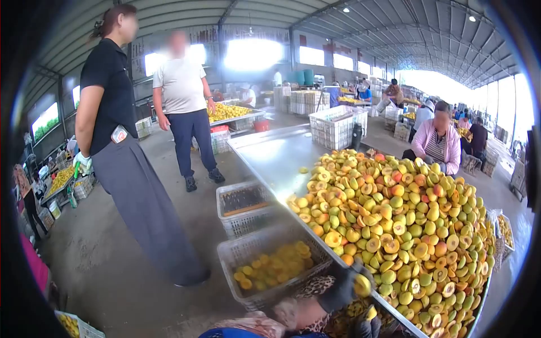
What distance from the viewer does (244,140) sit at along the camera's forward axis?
1910 millimetres

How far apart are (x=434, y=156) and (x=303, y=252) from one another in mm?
1411

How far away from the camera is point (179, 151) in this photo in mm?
1556

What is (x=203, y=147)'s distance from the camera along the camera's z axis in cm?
166.6

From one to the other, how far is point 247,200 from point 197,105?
3.373ft

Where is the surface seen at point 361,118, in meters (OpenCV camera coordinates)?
(0.865, -0.515, 1.527)

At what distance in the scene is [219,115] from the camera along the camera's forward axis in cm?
319.1

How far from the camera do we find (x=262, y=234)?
95.0 centimetres

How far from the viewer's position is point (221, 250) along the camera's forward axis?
2.602 ft

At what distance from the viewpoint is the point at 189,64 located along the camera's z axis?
1241 millimetres

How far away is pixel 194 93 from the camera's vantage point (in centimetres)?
138.8

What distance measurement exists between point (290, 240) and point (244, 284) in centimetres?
40.8

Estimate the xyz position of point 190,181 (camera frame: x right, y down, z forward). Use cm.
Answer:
(-95.9, 13.4, 178.2)

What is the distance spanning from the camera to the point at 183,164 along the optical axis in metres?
1.69

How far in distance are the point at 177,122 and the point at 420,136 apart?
2310 mm

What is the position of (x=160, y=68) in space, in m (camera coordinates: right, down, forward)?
(-1.032, -0.913, 1.099)
